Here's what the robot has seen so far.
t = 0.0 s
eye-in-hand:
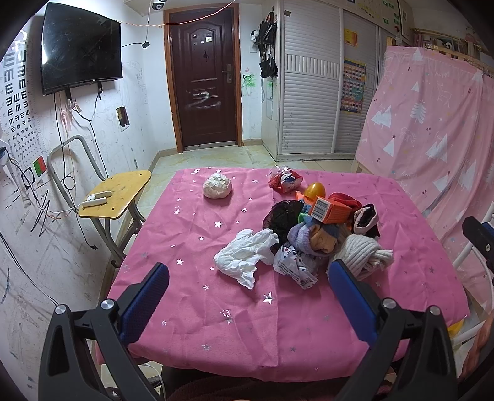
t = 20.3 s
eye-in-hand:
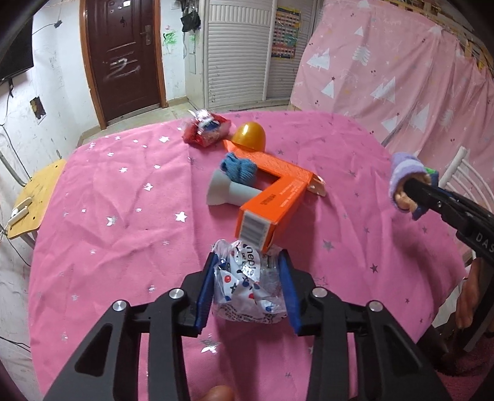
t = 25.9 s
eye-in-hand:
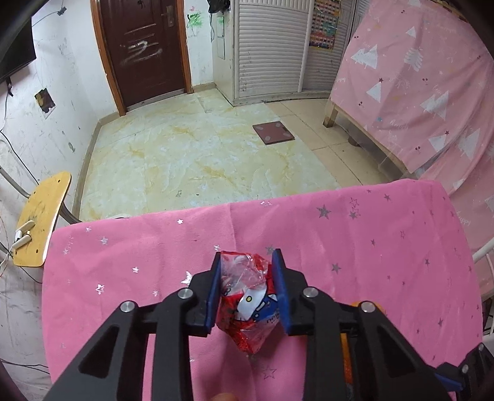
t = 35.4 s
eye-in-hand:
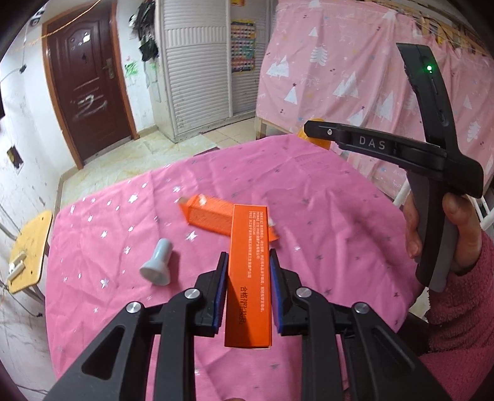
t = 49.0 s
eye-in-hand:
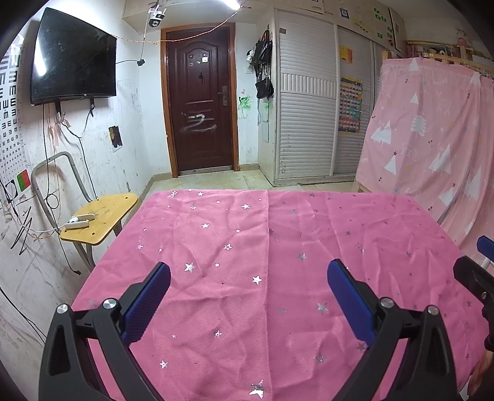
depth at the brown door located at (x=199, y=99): 211.2 centimeters
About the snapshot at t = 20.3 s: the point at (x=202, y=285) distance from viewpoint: 8.5 centimeters
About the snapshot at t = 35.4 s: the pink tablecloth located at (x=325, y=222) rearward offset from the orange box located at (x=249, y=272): 14.4 centimeters
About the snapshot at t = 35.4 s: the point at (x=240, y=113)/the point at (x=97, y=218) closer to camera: the point at (x=97, y=218)
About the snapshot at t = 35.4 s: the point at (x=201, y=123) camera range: 199.8 centimeters
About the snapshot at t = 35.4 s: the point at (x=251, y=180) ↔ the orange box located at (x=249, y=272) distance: 21.0 centimeters
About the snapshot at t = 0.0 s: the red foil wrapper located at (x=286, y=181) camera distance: 35.9 centimeters
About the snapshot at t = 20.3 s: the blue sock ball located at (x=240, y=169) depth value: 17.7 centimeters
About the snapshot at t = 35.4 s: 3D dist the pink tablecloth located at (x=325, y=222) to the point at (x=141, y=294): 24.1 centimeters
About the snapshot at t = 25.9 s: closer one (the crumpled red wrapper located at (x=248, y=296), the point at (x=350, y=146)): the crumpled red wrapper located at (x=248, y=296)
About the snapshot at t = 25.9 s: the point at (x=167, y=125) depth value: 153.8 centimeters
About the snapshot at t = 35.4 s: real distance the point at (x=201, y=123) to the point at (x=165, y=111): 44.4 centimeters
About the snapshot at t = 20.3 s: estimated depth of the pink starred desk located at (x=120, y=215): 16.2 centimeters
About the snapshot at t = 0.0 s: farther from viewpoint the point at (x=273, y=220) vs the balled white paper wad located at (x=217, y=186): the balled white paper wad located at (x=217, y=186)
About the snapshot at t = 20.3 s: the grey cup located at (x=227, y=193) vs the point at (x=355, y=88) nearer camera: the grey cup located at (x=227, y=193)
